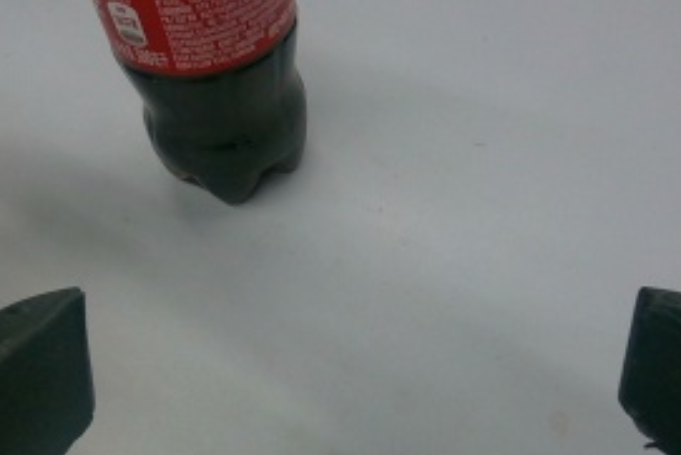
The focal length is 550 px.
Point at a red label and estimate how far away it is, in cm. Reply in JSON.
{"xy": [194, 21], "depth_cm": 14.9}
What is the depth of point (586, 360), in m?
0.178
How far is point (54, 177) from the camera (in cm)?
24.3
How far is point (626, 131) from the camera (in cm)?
23.0
